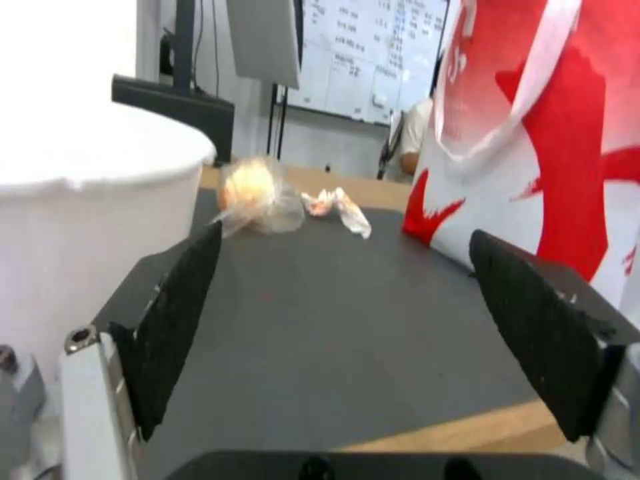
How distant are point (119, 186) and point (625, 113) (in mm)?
395

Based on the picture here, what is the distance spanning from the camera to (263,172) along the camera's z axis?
0.411 metres

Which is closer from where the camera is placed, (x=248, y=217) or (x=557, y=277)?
(x=557, y=277)

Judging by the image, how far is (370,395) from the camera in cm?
21.3

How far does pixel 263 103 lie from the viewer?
286.2cm

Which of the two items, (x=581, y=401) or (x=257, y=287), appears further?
(x=257, y=287)

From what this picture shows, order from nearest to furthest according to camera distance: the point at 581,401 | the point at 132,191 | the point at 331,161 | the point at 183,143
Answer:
the point at 581,401
the point at 132,191
the point at 183,143
the point at 331,161

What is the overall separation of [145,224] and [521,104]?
0.327 m

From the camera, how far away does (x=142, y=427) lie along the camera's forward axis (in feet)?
0.260

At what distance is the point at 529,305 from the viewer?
0.092 meters

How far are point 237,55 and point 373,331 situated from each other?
194.8 centimetres

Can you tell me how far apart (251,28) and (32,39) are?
4.327 ft

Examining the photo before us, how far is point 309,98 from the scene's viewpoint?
9.373 feet

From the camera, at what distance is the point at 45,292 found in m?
0.130

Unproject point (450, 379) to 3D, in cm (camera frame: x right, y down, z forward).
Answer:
(9.9, 7.8, 24.5)

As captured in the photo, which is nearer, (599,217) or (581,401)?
(581,401)

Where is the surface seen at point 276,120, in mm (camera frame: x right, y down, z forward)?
(-366, -787, 2772)

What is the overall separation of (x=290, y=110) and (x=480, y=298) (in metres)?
2.847

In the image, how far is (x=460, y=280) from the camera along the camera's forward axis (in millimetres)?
409

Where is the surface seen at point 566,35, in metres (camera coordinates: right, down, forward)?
(0.219, -0.138, 0.285)

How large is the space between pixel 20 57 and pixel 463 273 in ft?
2.595

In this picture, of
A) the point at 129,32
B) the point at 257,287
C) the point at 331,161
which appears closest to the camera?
the point at 257,287

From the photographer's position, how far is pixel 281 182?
417 millimetres
